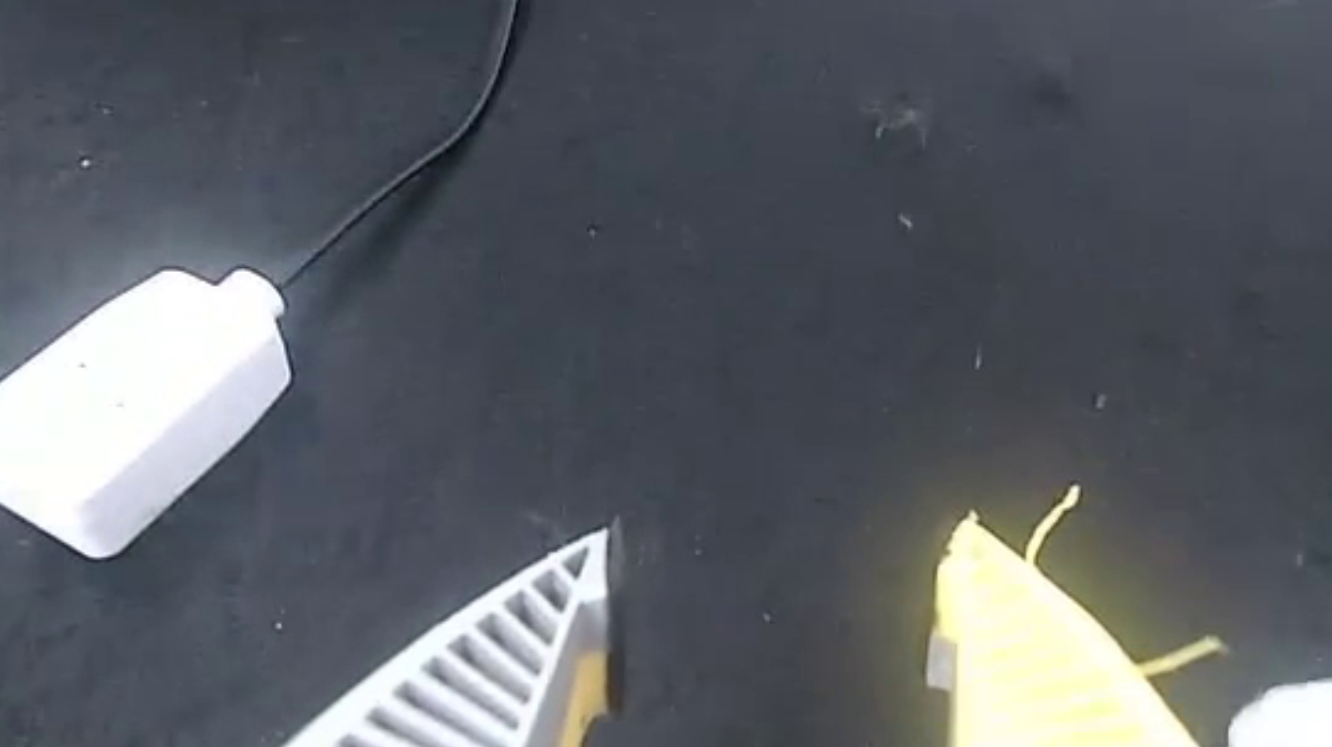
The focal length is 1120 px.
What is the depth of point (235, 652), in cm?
18.5
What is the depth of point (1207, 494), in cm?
22.0
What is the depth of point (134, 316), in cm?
19.7
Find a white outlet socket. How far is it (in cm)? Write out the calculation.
Pixel: (129, 405)
Opposite edges: (75, 325), (206, 473)
Size in the image = √((206 - 75)² + (473 - 325)²) = 198 px
Physical size ≈ 3.3 cm
Depth = focal length × physical size / size in the image = 1120 × 3.3 / 198 = 18.7 cm
